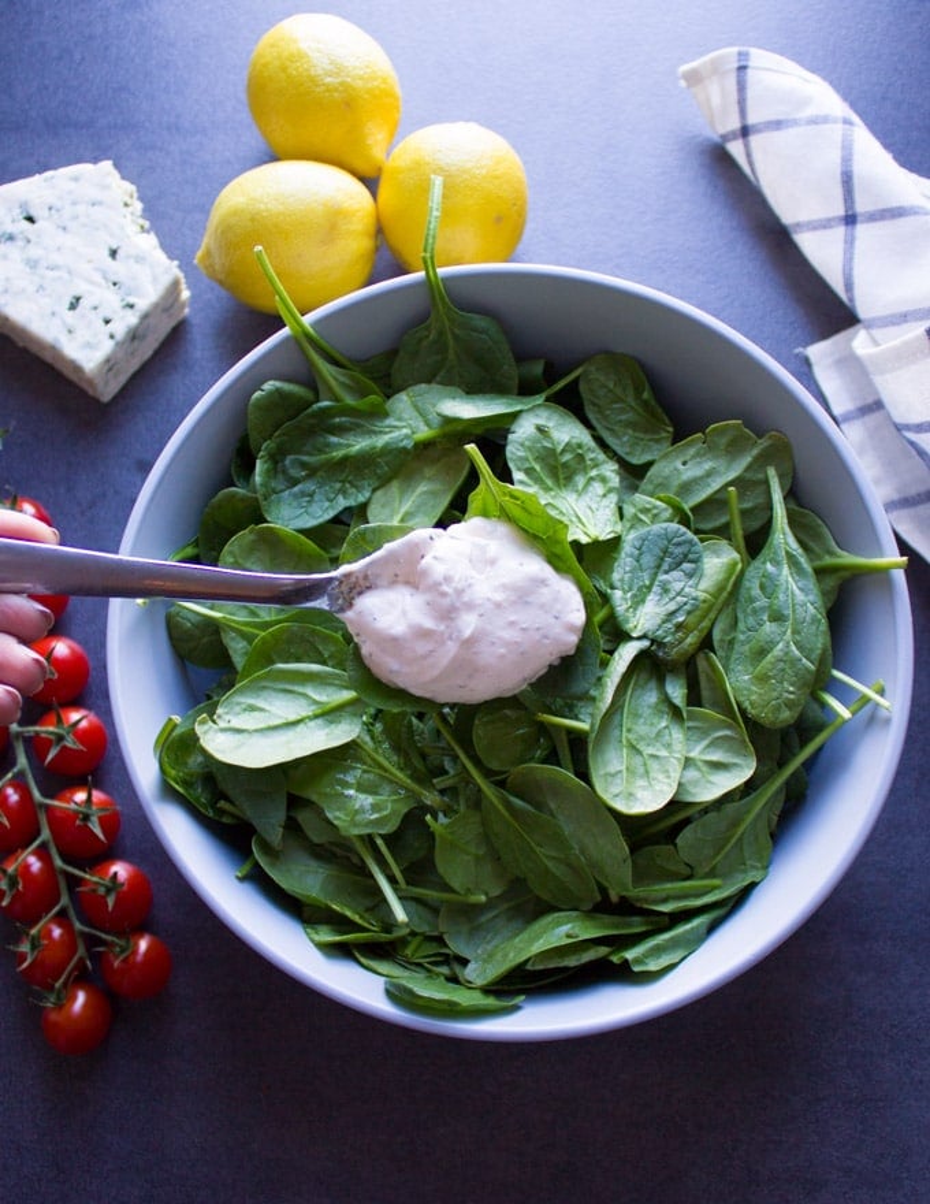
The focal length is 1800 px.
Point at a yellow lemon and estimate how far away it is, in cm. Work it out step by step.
Position in the image: (291, 234)
Edge pixels: (200, 246), (376, 222)
Span in the image = √((376 − 200)² + (246 − 222)²) = 178 px
Real span ≈ 7.3 cm
Depth = focal length × real span ÷ span in the image = 1800 × 7.3 ÷ 178 = 73.8 cm
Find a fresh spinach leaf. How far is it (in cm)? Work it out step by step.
Position in the image: (776, 630)
Edge pixels: (770, 725), (773, 471)
Span in the image = √((773 − 770)² + (725 − 471)²) = 254 px
Real span ≈ 9.4 cm
Depth = focal length × real span ÷ span in the image = 1800 × 9.4 ÷ 254 = 66.6 cm
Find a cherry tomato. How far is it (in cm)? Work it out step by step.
Position in the image: (70, 740)
Edge pixels: (33, 738), (105, 743)
Span in the image = √((105 − 33)² + (743 − 738)²) = 72 px
Real span ≈ 3.1 cm
Depth = focal length × real span ÷ span in the image = 1800 × 3.1 ÷ 72 = 77.5 cm
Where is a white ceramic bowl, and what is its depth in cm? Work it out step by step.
Position in the image: (694, 401)
Edge pixels: (114, 609), (907, 631)
Span in the image = √((907 − 114)² + (631 − 609)²) = 793 px
Real span ≈ 29.9 cm
Depth = focal length × real span ÷ span in the image = 1800 × 29.9 ÷ 793 = 67.9 cm
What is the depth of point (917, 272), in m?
0.757
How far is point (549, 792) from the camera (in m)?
0.662
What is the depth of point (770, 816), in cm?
68.2
